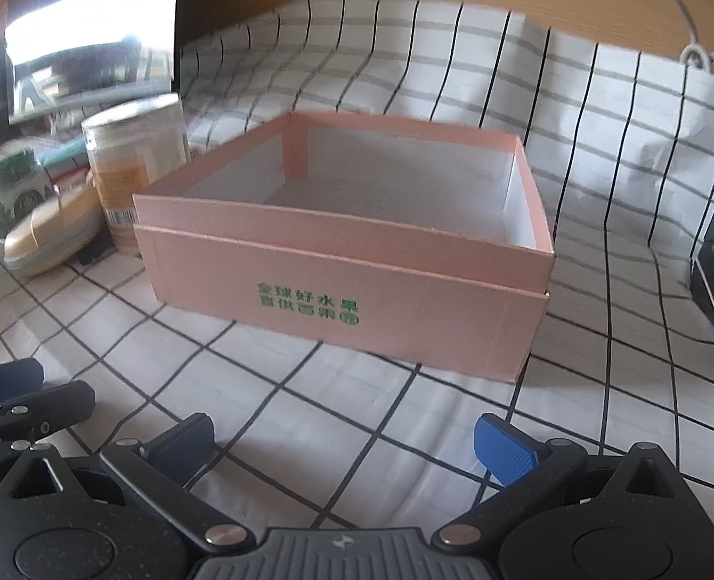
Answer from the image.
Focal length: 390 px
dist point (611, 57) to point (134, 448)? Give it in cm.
40.9 centimetres
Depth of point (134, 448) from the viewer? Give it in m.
0.082 metres
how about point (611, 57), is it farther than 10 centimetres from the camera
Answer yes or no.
Yes
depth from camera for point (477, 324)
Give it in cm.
15.9 centimetres
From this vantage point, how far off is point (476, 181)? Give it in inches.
12.0 inches
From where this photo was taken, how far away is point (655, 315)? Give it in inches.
8.5 inches
